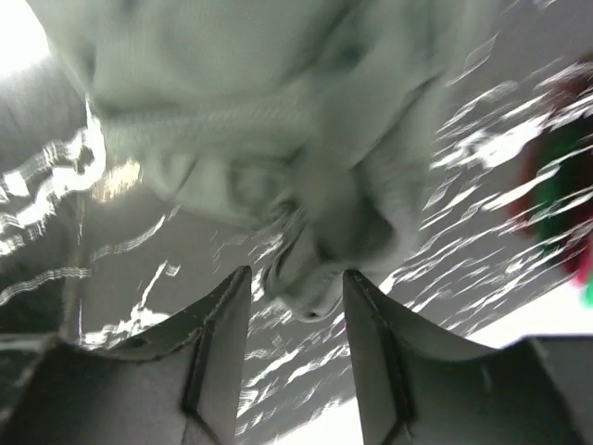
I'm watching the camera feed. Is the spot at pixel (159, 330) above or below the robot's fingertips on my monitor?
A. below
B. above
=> A. below
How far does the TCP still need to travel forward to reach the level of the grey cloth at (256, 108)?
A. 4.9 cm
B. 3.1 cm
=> A. 4.9 cm
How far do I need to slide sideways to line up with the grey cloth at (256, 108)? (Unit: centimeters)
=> Left 1.6 cm.
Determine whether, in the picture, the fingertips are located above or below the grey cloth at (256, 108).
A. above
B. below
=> B. below
